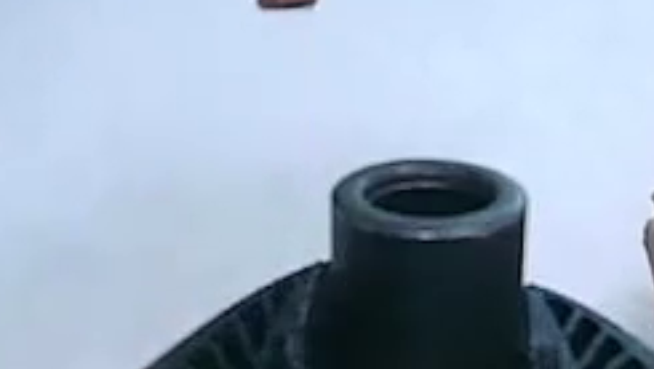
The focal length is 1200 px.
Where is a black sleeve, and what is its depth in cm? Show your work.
Pixel: (425, 250)
Edges: (318, 359), (527, 359)
Size in the image = 527 - 318 = 209 px
Physical size: about 2.0 cm
Depth = focal length * physical size / size in the image = 1200 * 2.0 / 209 = 11.5 cm
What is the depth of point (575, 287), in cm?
24.3
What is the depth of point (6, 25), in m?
0.49
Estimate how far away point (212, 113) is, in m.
0.36
